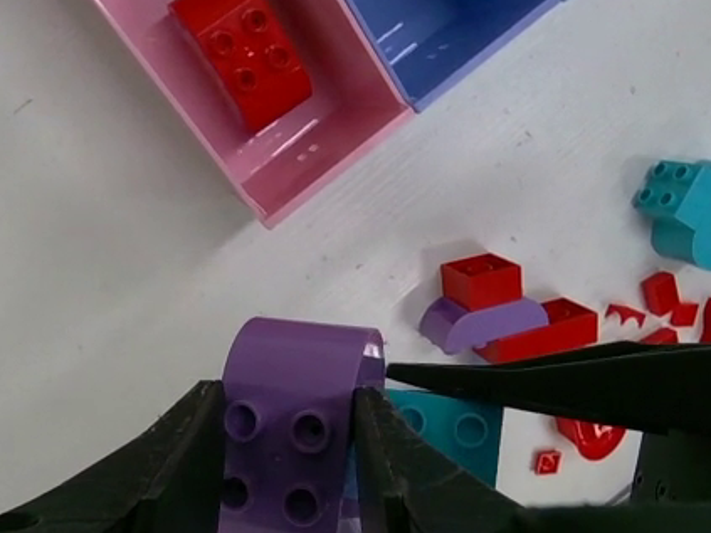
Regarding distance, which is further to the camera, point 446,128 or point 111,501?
point 446,128

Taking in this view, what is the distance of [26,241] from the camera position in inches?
11.71

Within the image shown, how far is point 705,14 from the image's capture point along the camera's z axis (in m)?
0.390

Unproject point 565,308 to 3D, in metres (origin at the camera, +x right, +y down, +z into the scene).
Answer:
(0.122, 0.025, 0.390)

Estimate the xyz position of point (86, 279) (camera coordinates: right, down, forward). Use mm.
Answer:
(-130, 6, 310)

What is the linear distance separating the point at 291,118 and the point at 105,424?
0.599 feet

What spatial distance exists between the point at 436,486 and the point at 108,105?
26.5 cm

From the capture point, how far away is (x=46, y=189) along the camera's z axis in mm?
296

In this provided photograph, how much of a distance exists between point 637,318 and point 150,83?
319mm

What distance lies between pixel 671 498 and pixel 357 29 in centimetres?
19.1

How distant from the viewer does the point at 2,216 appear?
0.956 feet

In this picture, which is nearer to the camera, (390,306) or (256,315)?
(256,315)

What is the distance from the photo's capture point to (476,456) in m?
0.168

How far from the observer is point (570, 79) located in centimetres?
37.2

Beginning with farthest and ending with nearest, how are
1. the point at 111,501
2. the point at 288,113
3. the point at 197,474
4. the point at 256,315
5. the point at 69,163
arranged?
1. the point at 256,315
2. the point at 288,113
3. the point at 69,163
4. the point at 197,474
5. the point at 111,501

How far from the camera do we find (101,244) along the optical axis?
30.9 centimetres

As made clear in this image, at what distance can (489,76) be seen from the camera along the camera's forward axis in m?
0.356

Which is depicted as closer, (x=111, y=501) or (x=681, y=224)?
(x=111, y=501)

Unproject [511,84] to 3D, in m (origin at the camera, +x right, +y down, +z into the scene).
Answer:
(0.082, -0.095, 0.361)

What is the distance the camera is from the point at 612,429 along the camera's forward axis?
16.87 inches

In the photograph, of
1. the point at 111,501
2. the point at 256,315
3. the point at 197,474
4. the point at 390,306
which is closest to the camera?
the point at 111,501

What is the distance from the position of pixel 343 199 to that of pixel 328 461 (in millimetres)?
223

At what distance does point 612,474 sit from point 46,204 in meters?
0.401
